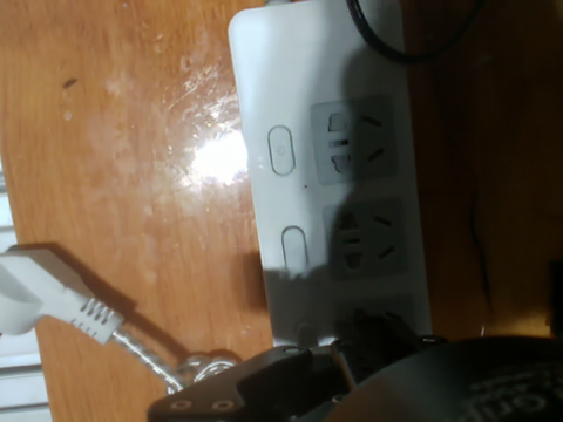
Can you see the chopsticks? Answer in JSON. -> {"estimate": false}
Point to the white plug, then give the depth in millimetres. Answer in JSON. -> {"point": [14, 292], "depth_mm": 224}
